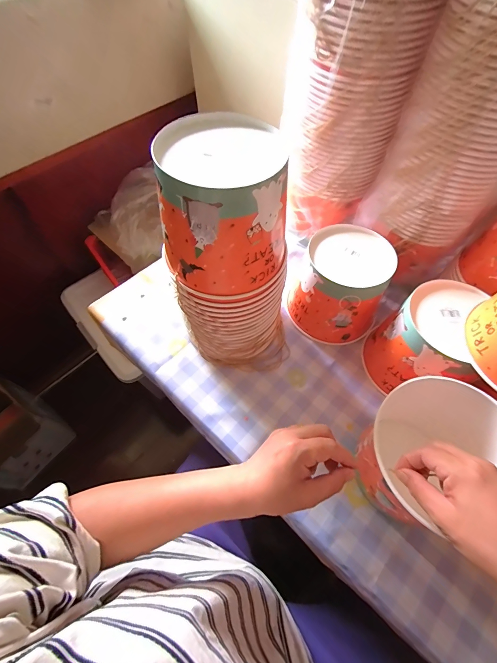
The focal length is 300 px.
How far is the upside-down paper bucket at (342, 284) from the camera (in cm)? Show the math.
Endpoints: (364, 228), (318, 341)
Physical size ≈ 20.2 cm
Apparent size = sqrt((364 - 318)^2 + (341 - 228)^2) = 122 px
Depth = focal length * physical size / apparent size = 300 * 20.2 / 122 = 49.7 cm
